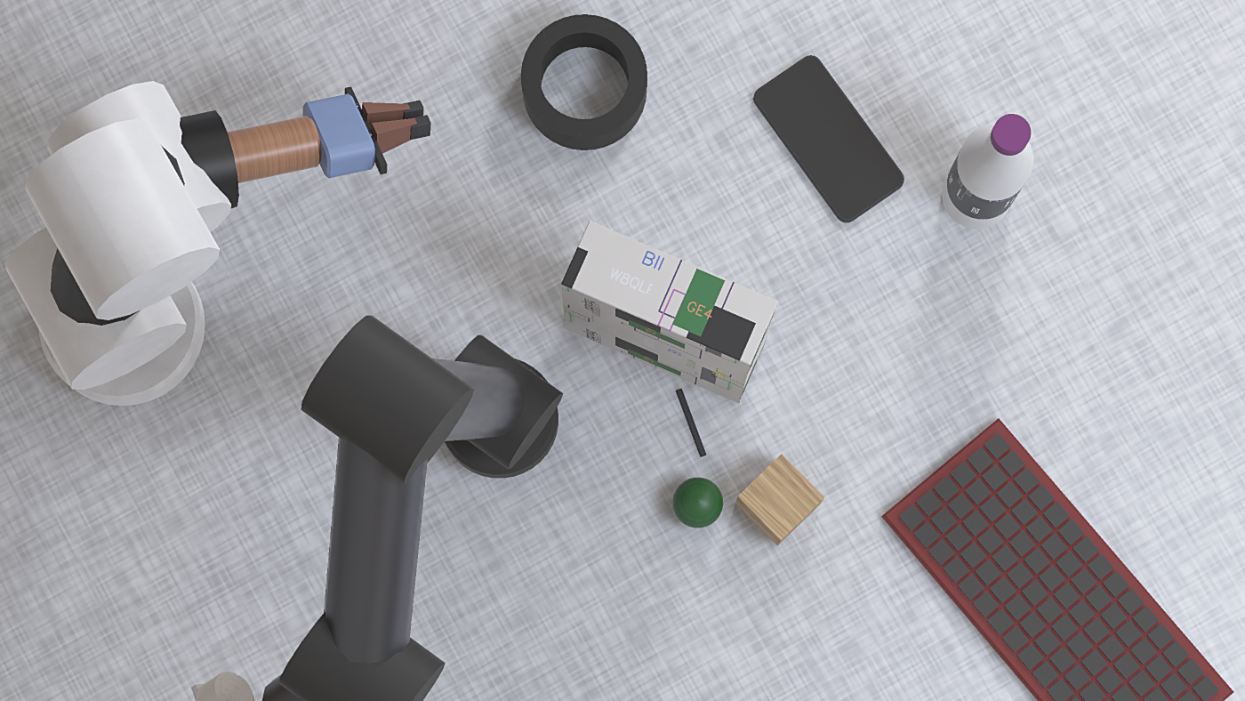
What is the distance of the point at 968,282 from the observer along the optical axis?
8.289ft

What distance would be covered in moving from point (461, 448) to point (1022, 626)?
1.619ft

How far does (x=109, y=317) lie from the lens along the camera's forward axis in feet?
7.28

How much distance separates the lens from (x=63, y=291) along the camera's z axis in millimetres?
2292

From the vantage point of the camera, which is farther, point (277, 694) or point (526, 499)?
point (526, 499)

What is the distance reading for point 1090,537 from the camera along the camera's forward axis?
2477 mm

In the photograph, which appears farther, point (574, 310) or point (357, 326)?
point (574, 310)

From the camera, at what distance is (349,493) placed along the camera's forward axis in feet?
6.27

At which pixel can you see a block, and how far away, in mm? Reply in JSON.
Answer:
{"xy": [779, 499], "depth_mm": 2445}

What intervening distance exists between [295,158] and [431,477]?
0.31 m

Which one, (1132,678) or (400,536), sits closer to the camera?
(400,536)

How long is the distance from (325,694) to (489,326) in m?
0.62

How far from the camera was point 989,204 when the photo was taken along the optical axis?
7.986ft

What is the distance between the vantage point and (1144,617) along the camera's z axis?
8.083 feet

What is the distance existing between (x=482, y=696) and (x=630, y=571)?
0.16 meters

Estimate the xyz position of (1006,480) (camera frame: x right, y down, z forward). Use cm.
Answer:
(32.4, 11.0, 248.5)

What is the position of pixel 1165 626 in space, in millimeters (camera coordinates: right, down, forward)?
(455, 232, 2466)

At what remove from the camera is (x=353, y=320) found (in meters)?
2.52
